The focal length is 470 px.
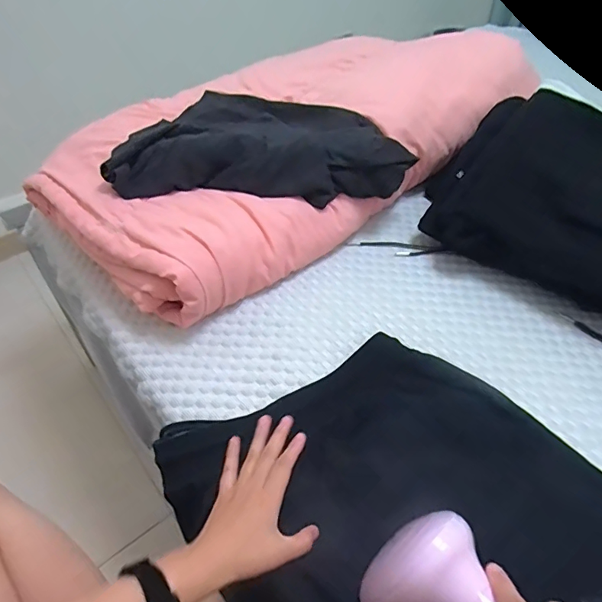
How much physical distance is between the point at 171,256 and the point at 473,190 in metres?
0.46

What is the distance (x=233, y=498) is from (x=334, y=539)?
0.11 m

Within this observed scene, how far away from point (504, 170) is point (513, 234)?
9.6 centimetres

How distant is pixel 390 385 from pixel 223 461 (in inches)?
8.25

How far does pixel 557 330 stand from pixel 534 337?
0.117 ft

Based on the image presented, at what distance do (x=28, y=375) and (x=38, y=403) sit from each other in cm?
10.5

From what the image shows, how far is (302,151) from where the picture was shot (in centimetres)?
65.8

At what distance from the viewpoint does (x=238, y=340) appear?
0.64m

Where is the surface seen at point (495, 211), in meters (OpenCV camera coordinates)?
(0.295, -0.136, 0.713)

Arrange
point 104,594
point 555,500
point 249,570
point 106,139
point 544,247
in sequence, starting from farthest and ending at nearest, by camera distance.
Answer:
1. point 106,139
2. point 544,247
3. point 555,500
4. point 249,570
5. point 104,594

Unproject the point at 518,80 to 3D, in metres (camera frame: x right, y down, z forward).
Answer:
(0.378, -0.384, 0.818)

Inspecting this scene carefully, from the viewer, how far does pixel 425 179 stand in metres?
0.83

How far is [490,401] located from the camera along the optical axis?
0.55 meters

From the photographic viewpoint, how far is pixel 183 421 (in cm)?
56.7

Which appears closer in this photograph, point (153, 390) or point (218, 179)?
point (153, 390)

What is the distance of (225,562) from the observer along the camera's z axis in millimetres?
410

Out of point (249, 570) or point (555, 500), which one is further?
point (555, 500)

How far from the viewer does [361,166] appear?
697 mm

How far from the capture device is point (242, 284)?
0.66 m

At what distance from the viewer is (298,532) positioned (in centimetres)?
45.4

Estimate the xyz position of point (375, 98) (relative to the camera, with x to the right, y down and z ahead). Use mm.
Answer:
(124, -337, 780)

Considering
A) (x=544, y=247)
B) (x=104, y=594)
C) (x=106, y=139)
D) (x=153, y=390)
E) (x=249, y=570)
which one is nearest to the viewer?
(x=104, y=594)

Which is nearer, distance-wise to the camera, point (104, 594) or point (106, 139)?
point (104, 594)
